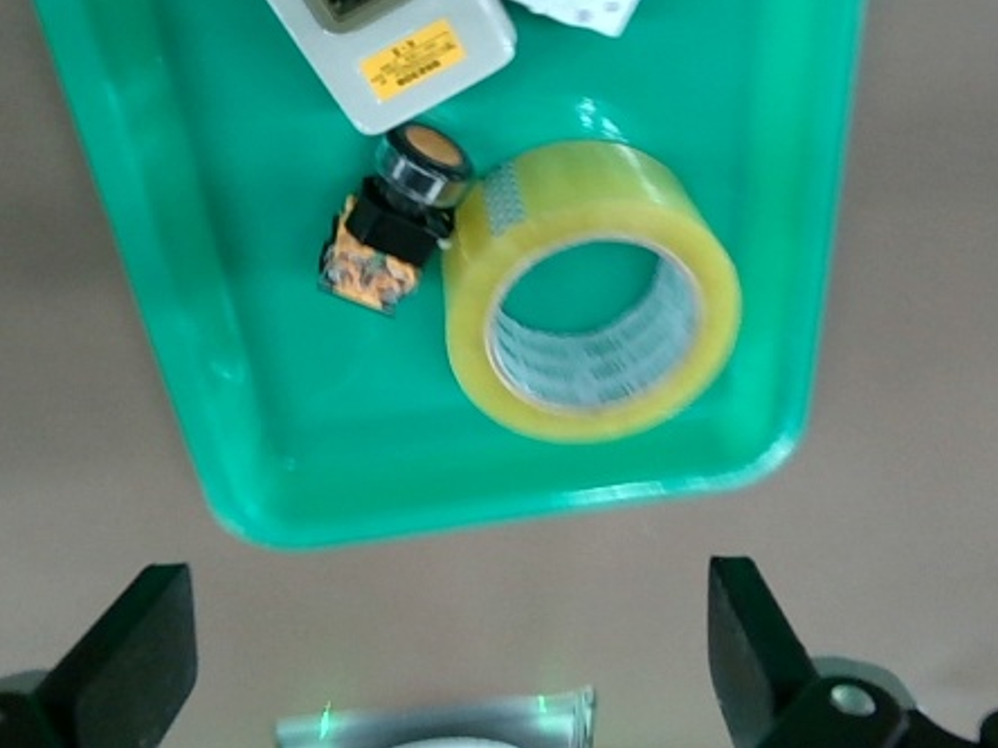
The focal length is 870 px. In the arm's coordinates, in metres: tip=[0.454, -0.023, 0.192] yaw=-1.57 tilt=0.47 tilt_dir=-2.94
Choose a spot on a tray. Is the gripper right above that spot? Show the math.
Tray: at (331, 427)
Where the gripper would land: (429, 184)
Offset right in the image ≈ -0.053 m
Offset up in the image ≈ -0.134 m
Image right, in the arm's axes = (cos(yaw), sin(yaw)) = (cos(-1.57), sin(-1.57)) = (0.001, -1.000)
Image up, in the arm's axes = (-sin(yaw), cos(yaw)) = (1.000, 0.001)
Move = offset right * image right + offset up * image up = -0.053 * (0.001, -1.000) + (-0.134) * (1.000, 0.001) = (-0.134, 0.053) m
Target = tip + move = (0.454, -0.023) + (-0.134, 0.053) = (0.320, 0.030) m
Length of the move = sqrt((-0.134)^2 + 0.053^2) = 0.144 m
Lined up (within 0.02 m)? 0.144 >= 0.02, so no
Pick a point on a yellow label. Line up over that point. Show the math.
Yellow label: at (425, 52)
Where the gripper would land: (429, 184)
Offset right in the image ≈ 0.002 m
Offset up in the image ≈ 0.053 m
Image right, in the arm's axes = (cos(yaw), sin(yaw)) = (cos(-1.57), sin(-1.57)) = (0.001, -1.000)
Image up, in the arm's axes = (-sin(yaw), cos(yaw)) = (1.000, 0.001)
Move = offset right * image right + offset up * image up = 0.002 * (0.001, -1.000) + 0.053 * (1.000, 0.001) = (0.053, -0.002) m
Target = tip + move = (0.454, -0.023) + (0.053, -0.002) = (0.507, -0.025) m
Length of the move = sqrt(0.053^2 + (-0.002)^2) = 0.053 m
Lined up already (within 0.02 m)? 0.053 >= 0.02, so no
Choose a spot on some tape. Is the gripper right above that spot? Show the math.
Tape: at (621, 378)
Where the gripper would land: (429, 184)
Offset right in the image ≈ 0.072 m
Offset up in the image ≈ -0.093 m
Image right, in the arm's axes = (cos(yaw), sin(yaw)) = (cos(-1.57), sin(-1.57)) = (0.001, -1.000)
Image up, in the arm's axes = (-sin(yaw), cos(yaw)) = (1.000, 0.001)
Move = offset right * image right + offset up * image up = 0.072 * (0.001, -1.000) + (-0.093) * (1.000, 0.001) = (-0.093, -0.072) m
Target = tip + move = (0.454, -0.023) + (-0.093, -0.072) = (0.361, -0.095) m
Length of the move = sqrt((-0.093)^2 + (-0.072)^2) = 0.118 m
Lined up (within 0.02 m)? 0.118 >= 0.02, so no
